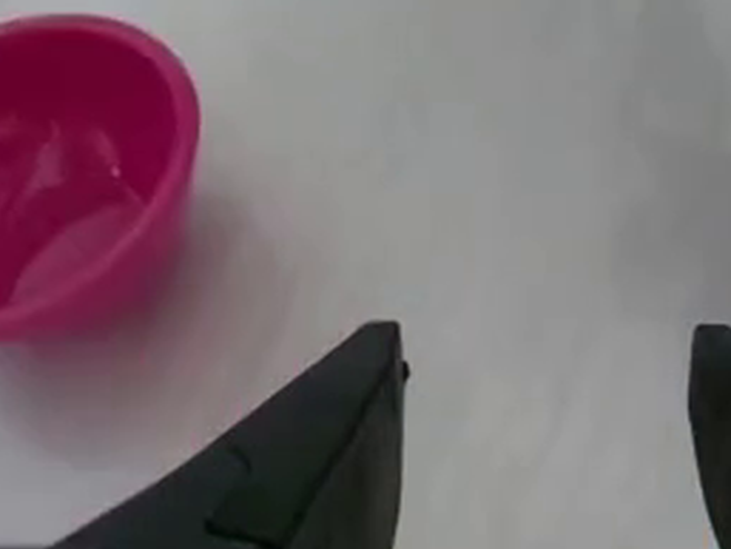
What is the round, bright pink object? A bowl
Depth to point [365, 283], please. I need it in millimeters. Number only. 300
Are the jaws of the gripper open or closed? The jaws of the gripper are open.
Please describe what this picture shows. The picture shows a bright pink bowl, partly cut off at the left edge, on a pale surface, with the two dark jaws of a gripper in the foreground.
